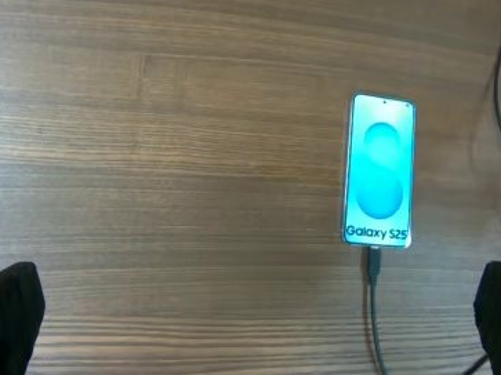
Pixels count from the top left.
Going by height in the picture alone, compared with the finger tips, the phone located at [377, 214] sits higher.
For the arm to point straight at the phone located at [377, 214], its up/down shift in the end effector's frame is 19.2 cm down.
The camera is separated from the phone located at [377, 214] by 43.0 cm.
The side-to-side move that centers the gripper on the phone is 11.0 cm right.
